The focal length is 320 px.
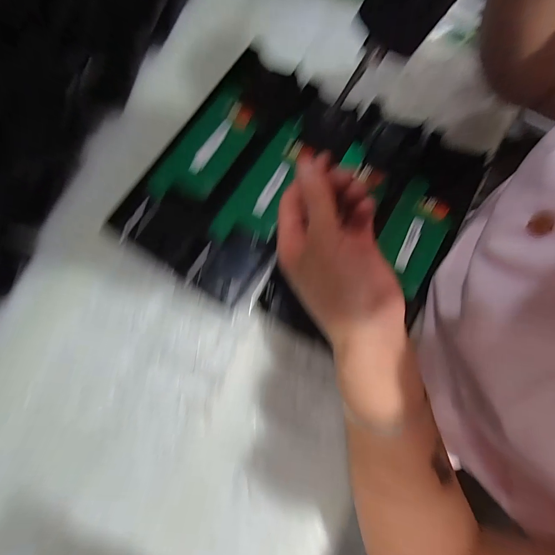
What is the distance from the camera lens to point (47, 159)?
287 mm

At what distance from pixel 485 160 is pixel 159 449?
16.54 inches

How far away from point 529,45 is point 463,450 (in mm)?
308

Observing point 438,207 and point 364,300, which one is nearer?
point 364,300

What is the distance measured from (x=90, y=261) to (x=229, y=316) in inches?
5.56

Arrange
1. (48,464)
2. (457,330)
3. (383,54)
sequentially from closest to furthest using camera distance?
1. (383,54)
2. (457,330)
3. (48,464)

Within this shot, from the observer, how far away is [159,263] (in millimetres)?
297

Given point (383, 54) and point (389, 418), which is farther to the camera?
point (389, 418)

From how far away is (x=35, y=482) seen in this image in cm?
25.4

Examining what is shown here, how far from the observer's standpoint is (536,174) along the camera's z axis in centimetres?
18.4

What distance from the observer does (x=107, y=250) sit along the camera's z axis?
29.9cm

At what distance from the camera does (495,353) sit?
176 mm

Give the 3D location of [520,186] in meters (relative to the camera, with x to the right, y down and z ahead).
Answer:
(0.147, -0.055, 0.193)

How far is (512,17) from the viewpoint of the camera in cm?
18.2

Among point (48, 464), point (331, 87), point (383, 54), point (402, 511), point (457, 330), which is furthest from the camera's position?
point (331, 87)

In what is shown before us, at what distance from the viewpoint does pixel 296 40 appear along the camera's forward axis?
0.37 m

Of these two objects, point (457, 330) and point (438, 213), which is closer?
point (457, 330)

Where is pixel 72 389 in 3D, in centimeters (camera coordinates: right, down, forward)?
(-18.4, 10.1, 28.8)

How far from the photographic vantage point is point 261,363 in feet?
0.96

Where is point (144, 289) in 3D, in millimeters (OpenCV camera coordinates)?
(-126, 11, 301)

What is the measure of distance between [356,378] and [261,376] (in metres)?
0.12

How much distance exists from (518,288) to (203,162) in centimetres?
27.4

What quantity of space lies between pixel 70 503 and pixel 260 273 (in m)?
0.24
